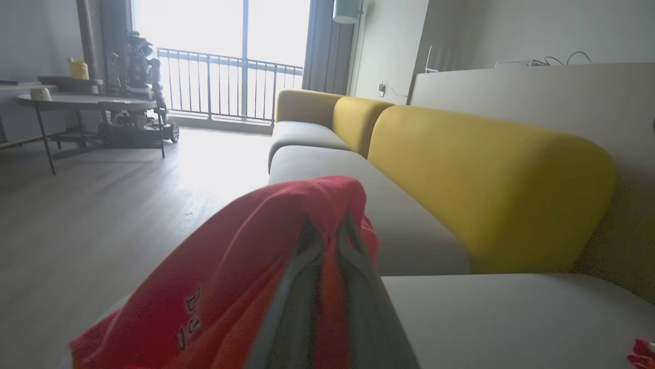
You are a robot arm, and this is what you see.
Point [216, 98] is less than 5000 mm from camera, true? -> yes
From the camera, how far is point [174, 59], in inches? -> 120 in
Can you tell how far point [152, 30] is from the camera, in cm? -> 289 cm
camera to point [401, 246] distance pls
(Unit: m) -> 0.66 m
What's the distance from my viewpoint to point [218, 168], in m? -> 1.96 m
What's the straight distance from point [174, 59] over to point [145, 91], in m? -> 1.17 m
